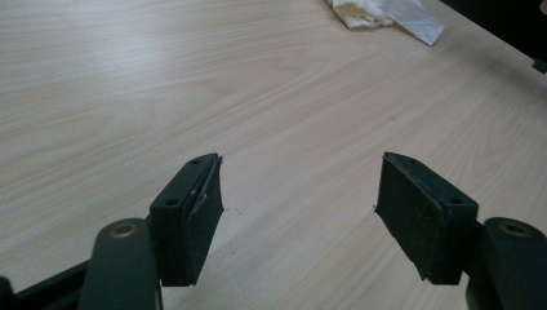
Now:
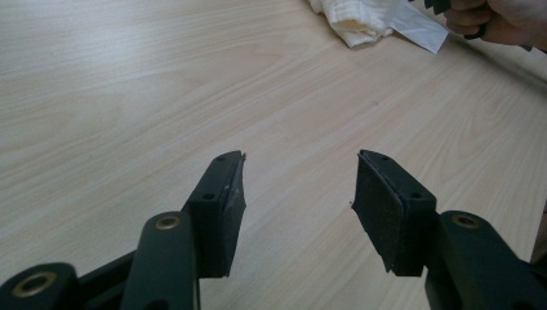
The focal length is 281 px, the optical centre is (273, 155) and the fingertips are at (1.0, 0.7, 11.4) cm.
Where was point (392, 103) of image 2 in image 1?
[409, 119]
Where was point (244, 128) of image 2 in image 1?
[268, 137]
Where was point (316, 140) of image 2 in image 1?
[337, 151]
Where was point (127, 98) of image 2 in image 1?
[160, 104]
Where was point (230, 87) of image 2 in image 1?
[255, 97]
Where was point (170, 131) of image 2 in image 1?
[199, 136]
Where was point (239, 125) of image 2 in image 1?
[263, 134]
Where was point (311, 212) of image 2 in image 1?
[332, 220]
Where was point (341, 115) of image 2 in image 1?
[360, 128]
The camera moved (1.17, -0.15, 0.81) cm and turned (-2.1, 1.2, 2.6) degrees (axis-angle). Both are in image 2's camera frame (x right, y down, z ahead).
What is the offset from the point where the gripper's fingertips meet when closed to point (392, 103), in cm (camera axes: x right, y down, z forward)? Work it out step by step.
Match in image 1: (409, 119)
Lens distortion: small
With the camera's turn undone = (409, 119) rotated by (2.1, -1.2, -2.6) degrees = (401, 103)
Disparity in x = 401 - 392 = 9 px, too small to triangulate
Depth: about 25.4 cm
Right of the camera = (x - centre x) * depth / focal length = (392 - 273) * 25.4 / 281 = 10.8 cm
Down from the camera = (y - centre y) * depth / focal length = (103 - 155) * 25.4 / 281 = -4.7 cm
From the fingertips = (right, down, depth) - fingertips = (10.8, -4.7, 25.4) - (1.0, 0.7, 11.4) = (9.8, -5.4, 14.0) cm
Would the fingertips close on that exact spot? no
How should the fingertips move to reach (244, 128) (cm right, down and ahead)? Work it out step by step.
Match in image 1: (268, 137)
Lens distortion: small
With the camera's turn undone = (268, 137) rotated by (2.1, -1.2, -2.6) degrees = (261, 127)
Disparity in x = 261 - 244 = 17 px
Pixels from centre = 261 - 273 = -12 px
Depth = (focal length * move right - pixels from centre * move ahead) / disparity = (281 * 1.17 - (-12) * 0.81) / 17 = (328.77 - (-9.72)) / 17 = 338.49 / 17 = 19.9 cm
Right of the camera = (x - centre x) * depth / focal length = (244 - 273) * 19.9 / 281 = -2.1 cm
Down from the camera = (y - centre y) * depth / focal length = (128 - 155) * 19.9 / 281 = -1.9 cm
From the fingertips = (right, down, depth) - fingertips = (-2.1, -1.9, 19.9) - (1.0, 0.7, 11.4) = (-3.1, -2.6, 8.5) cm
Would the fingertips close on that exact spot? no
